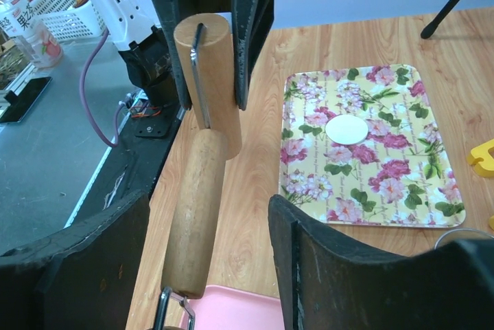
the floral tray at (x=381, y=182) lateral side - Right.
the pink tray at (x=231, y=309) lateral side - Right.
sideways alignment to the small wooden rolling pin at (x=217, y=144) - 5mm right.
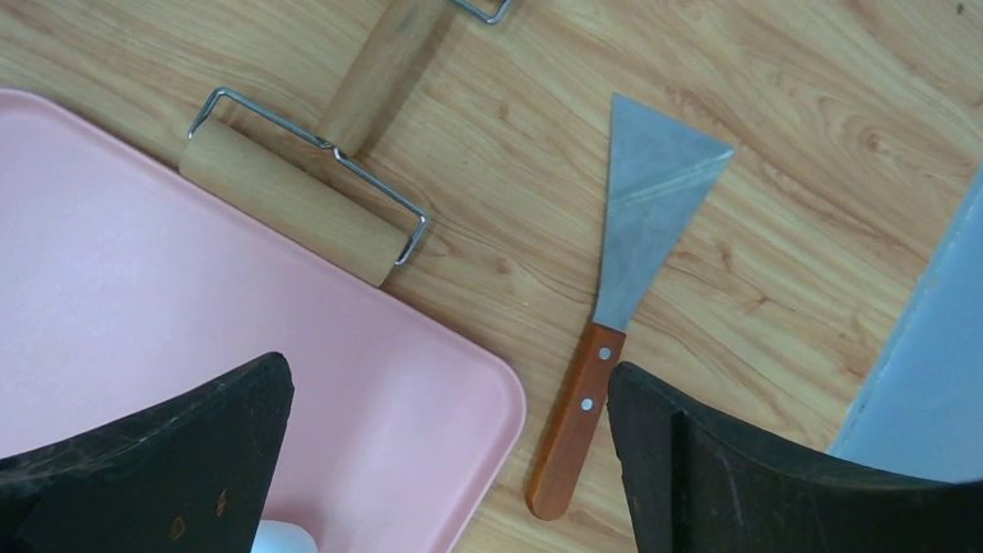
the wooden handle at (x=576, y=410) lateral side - Right.
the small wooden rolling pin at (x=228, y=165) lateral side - Left.
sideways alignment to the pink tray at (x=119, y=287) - 164mm left.
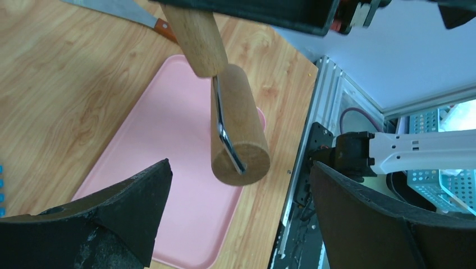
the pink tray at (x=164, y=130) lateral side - Left.
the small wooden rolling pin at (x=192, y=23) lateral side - Left.
